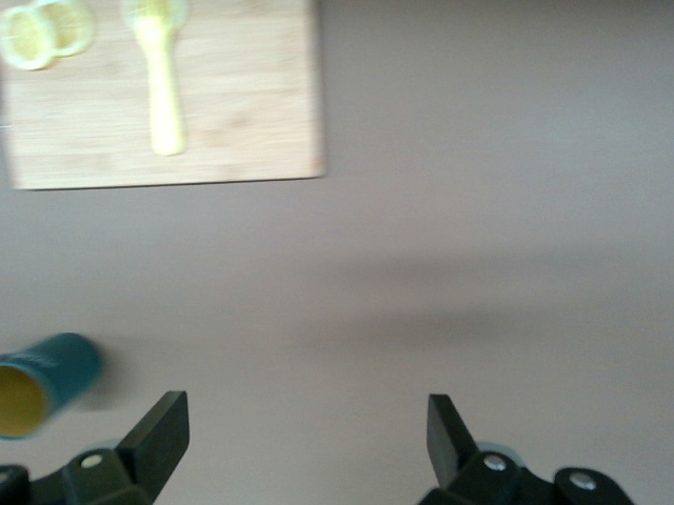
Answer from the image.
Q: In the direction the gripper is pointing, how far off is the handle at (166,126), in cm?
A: 30.9 centimeters or so.
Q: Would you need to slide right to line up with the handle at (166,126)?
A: no
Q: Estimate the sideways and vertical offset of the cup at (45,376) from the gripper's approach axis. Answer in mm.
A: To center the cup at (45,376) on the tool axis, the gripper moves 285 millimeters left and 92 millimeters down.
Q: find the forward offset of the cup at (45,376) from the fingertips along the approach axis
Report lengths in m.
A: Estimated 0.238 meters.
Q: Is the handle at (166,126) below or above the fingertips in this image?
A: In the image, the handle at (166,126) is above the fingertips.
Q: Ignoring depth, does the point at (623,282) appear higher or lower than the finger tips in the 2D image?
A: The point at (623,282) is higher in the 2D image.
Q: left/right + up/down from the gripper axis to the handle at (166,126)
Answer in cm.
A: Move the gripper 17.8 centimeters left and 16.7 centimeters up.
